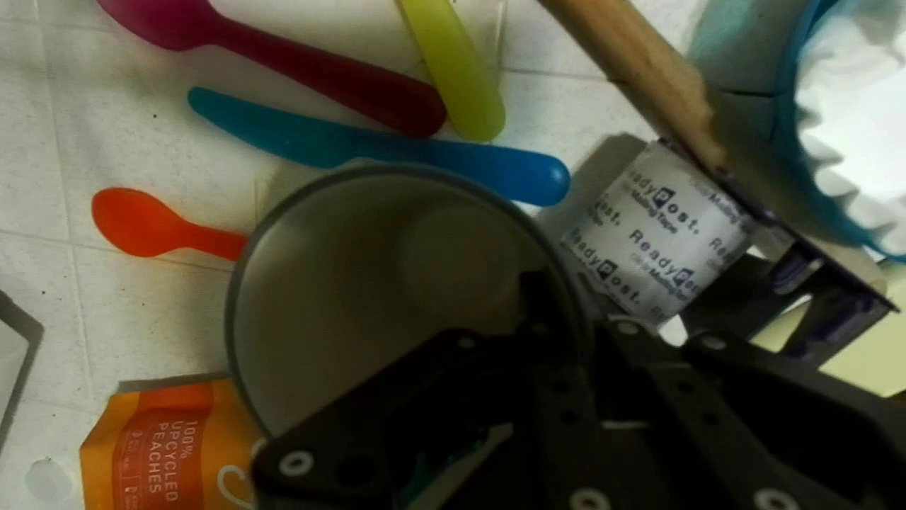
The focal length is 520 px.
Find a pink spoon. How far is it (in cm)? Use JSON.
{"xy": [311, 71], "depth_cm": 21.9}
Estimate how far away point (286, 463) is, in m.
0.09
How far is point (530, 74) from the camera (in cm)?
20.8
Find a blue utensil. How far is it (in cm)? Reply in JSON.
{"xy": [282, 134], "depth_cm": 23.2}
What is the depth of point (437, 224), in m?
0.21
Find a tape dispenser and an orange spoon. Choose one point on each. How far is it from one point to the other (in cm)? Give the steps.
Tape dispenser: at (655, 234), depth ~ 18.1 cm
Orange spoon: at (141, 221), depth ~ 26.1 cm
Gap across the image ~ 22.7 cm
Depth gap = 26.1 - 18.1 = 8.0 cm
Total distance = sqrt(gap across the image**2 + depth gap**2) = sqrt(22.7**2 + 8.0**2) = 24.1 cm
